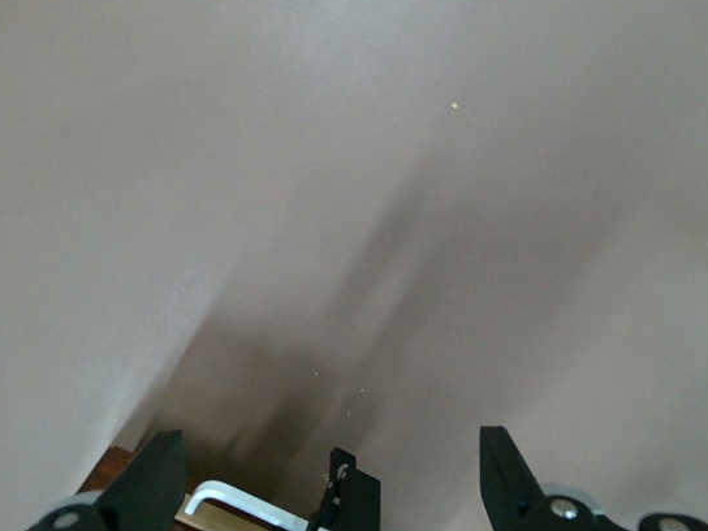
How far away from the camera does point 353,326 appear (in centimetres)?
53.4

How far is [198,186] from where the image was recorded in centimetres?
48.6

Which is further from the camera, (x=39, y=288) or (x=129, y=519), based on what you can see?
(x=39, y=288)

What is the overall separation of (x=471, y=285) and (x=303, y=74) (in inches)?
10.46

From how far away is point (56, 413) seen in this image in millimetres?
558

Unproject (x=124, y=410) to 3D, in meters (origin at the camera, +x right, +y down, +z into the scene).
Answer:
(-0.252, 0.159, 0.559)

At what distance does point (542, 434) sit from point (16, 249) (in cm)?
59.6

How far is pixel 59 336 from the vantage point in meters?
0.530

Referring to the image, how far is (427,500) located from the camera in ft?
1.989

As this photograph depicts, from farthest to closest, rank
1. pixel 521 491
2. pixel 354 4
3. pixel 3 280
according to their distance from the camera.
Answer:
pixel 3 280 > pixel 354 4 > pixel 521 491

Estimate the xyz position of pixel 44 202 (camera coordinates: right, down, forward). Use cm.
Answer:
(-29.8, -6.1, 48.8)

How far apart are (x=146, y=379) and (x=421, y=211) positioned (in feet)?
1.125

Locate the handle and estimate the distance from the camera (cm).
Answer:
(238, 501), 39.5 cm

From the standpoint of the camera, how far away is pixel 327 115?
1.533 ft

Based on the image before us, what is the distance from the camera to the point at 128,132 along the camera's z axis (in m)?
0.469

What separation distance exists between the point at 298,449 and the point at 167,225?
0.947 feet

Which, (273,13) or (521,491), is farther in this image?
(273,13)

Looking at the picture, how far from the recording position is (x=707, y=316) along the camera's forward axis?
0.539 m
